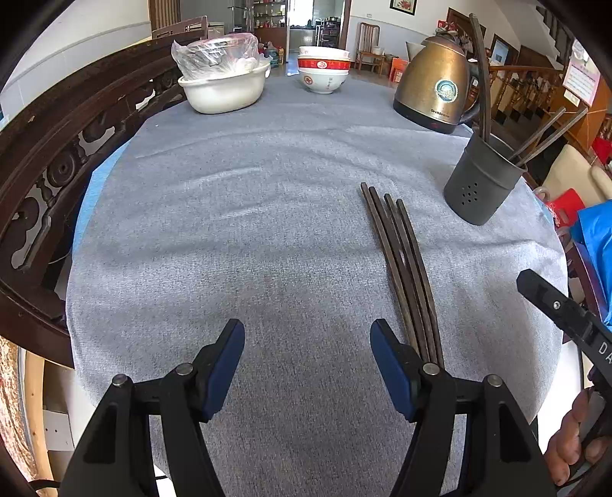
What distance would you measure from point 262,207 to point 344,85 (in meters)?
0.52

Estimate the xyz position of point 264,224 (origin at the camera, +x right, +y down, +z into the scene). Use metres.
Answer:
(-0.038, -0.036, 0.216)

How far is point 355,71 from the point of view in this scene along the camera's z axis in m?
2.88

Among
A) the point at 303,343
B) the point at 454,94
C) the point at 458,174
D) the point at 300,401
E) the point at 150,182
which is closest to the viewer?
the point at 300,401

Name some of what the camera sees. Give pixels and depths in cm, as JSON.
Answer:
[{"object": "grey perforated holder", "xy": [479, 187], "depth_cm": 19.9}, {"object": "brass kettle", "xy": [436, 88], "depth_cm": 30.5}, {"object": "round table", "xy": [214, 229], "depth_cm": 21.0}]

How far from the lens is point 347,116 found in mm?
361

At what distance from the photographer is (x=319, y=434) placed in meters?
0.12

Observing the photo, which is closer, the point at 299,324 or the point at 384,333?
the point at 384,333

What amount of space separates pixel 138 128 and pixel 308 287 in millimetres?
533

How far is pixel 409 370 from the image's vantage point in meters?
0.07

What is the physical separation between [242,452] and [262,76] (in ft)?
1.74

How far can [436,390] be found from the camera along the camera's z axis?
2.43 inches

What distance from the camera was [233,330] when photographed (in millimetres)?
104

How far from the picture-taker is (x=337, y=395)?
13.9 centimetres

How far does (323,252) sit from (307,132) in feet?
0.72

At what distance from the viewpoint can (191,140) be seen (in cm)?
30.2

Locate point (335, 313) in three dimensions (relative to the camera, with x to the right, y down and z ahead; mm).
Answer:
(22, 38, 173)

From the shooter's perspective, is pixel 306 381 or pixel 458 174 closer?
pixel 306 381
